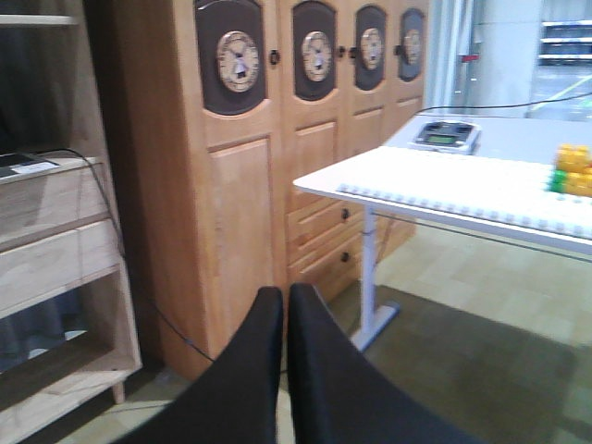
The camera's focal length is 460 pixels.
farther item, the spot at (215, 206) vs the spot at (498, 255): The spot at (498, 255)
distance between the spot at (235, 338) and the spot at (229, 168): 4.1 ft
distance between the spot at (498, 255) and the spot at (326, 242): 3.4 ft
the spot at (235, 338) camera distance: 0.3 ft
